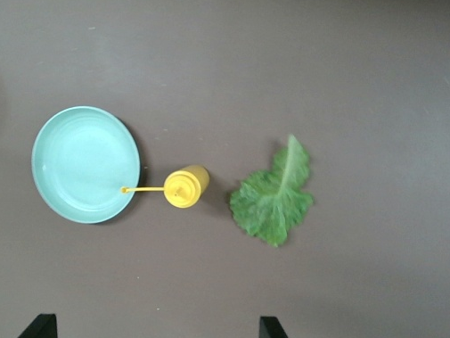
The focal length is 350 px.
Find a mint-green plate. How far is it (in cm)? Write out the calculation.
Position in the image: (85, 157)
Endpoints: (85, 106), (85, 222)
Apparent span = 222 - 106 = 116 px
Actual span ~ 19.8 cm
Distance from the camera = focal length * actual span / apparent span = 350 * 19.8 / 116 = 59.7 cm
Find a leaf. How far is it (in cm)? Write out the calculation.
Position in the image: (269, 203)
Endpoints: (245, 229), (309, 166)
Apparent span = sqrt((309 - 245)**2 + (229 - 166)**2) = 90 px
Actual span ~ 13.9 cm
Distance from the camera = focal length * actual span / apparent span = 350 * 13.9 / 90 = 54.1 cm
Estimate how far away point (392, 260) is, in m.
0.528
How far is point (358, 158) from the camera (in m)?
0.517
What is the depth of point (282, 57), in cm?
51.8
